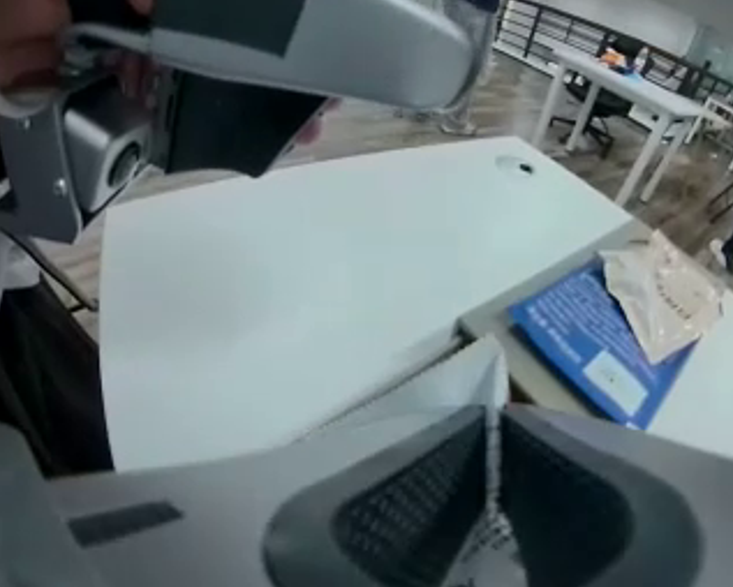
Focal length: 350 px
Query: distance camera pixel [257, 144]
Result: Depth: 12 cm.
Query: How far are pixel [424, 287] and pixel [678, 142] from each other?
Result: Straight line: 233 cm.
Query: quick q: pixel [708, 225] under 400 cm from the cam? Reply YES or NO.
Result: YES
